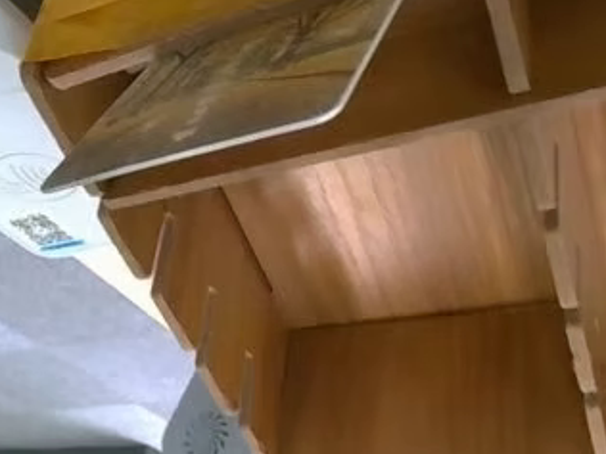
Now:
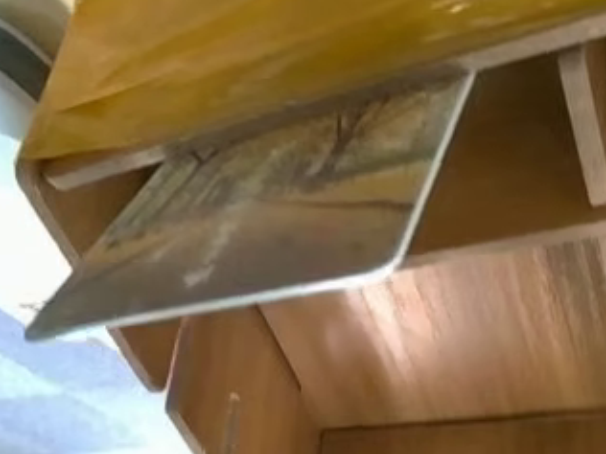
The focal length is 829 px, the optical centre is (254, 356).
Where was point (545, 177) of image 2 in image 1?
[472, 75]
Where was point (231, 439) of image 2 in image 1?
[208, 327]
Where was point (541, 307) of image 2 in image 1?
[483, 208]
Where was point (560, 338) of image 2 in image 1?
[500, 236]
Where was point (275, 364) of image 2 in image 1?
[248, 267]
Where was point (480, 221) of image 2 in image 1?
[421, 113]
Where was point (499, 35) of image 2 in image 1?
out of view
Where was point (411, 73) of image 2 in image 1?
out of view
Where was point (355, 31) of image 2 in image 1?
out of view
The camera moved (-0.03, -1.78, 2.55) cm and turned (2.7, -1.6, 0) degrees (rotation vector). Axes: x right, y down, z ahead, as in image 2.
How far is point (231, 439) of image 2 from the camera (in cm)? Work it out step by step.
Same point in image 1: (208, 327)
Lens distortion: small
Corrected for the turn = (208, 327) rotated by (-2.7, 1.6, 0) degrees = (231, 366)
Parallax in y = 366 - 439 = -73 px
Pixels from centre = 366 - 356 = 10 px
Depth = (focal length · move down - pixels from centre · move ahead) / parallax = (829 · (-1.78) - 10 · 2.55) / (-73) = (-1475.62 - 25.5) / (-73) = -1501.12 / (-73) = 20.6 cm
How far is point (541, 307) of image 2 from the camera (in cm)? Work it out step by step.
Same point in image 1: (483, 208)
Lens distortion: small
Corrected for the turn = (483, 208) rotated by (-2.7, 1.6, 0) degrees = (506, 247)
Parallax in y = 247 - 307 = -60 px
Pixels from centre = 247 - 356 = -109 px
Depth = (focal length · move down - pixels from centre · move ahead) / parallax = (829 · (-1.78) - (-109) · 2.55) / (-60) = (-1475.62 - (-277.95)) / (-60) = -1197.67 / (-60) = 20.0 cm
